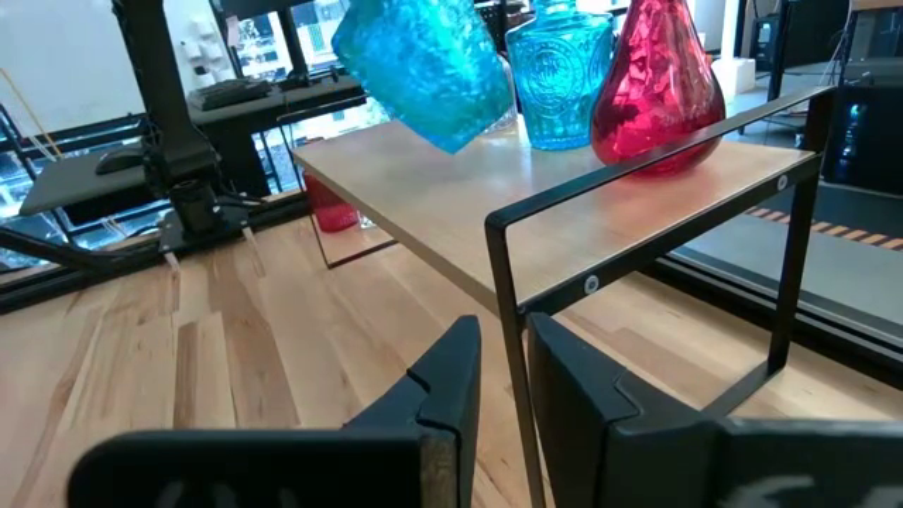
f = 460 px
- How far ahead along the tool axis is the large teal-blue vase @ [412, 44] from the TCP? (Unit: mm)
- 174 mm.
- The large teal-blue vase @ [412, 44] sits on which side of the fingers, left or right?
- Left.
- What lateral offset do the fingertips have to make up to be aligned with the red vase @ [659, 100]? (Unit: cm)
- Right by 9 cm.
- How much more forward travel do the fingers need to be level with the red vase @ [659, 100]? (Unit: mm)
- 144 mm.
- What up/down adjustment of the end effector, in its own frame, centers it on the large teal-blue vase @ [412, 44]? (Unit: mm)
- Up by 75 mm.
